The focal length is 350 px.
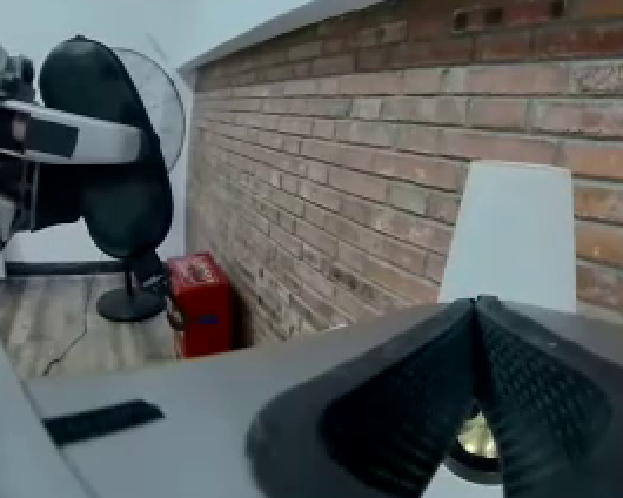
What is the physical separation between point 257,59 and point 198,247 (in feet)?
4.114

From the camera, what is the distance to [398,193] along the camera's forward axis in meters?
0.703

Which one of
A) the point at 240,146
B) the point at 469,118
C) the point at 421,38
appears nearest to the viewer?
the point at 469,118

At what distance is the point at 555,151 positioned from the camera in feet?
1.302

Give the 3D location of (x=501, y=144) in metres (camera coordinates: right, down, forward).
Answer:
(0.282, -0.150, 0.474)

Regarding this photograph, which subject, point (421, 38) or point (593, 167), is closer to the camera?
point (593, 167)

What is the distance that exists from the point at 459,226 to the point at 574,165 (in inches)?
7.95

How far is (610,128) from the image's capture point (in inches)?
12.60

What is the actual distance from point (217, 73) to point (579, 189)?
1.931m

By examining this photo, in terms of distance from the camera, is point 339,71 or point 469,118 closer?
point 469,118

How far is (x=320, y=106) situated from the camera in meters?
0.940

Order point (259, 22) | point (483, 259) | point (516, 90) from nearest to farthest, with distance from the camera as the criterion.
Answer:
point (483, 259) → point (516, 90) → point (259, 22)

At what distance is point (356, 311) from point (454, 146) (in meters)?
0.475

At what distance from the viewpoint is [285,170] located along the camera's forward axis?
1147 millimetres

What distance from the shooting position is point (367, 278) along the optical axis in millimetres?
831

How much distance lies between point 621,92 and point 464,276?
313 millimetres

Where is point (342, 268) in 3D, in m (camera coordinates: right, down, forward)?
(0.072, 0.049, 0.919)

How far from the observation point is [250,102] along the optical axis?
1.413m

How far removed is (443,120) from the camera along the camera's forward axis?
57.2 cm

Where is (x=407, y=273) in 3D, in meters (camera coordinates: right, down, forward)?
(0.182, 0.053, 0.710)

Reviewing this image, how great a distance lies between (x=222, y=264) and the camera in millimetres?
1848

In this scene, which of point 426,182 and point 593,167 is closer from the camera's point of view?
point 593,167

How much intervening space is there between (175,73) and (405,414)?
272.4cm
